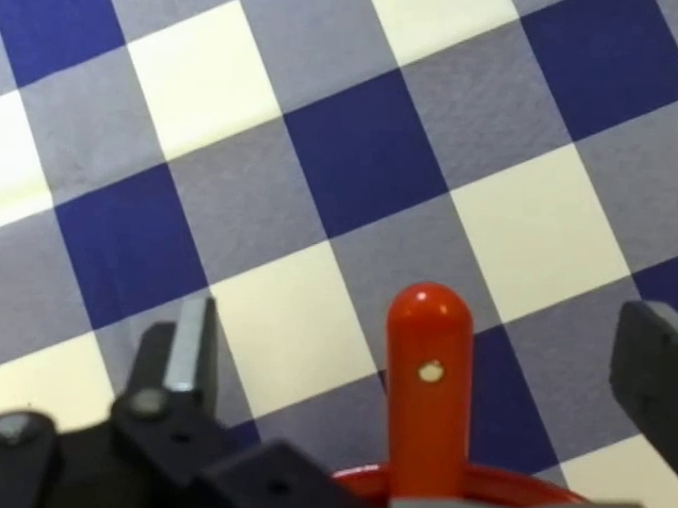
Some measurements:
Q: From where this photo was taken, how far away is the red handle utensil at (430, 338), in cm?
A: Roughly 16.2 cm from the viewpoint.
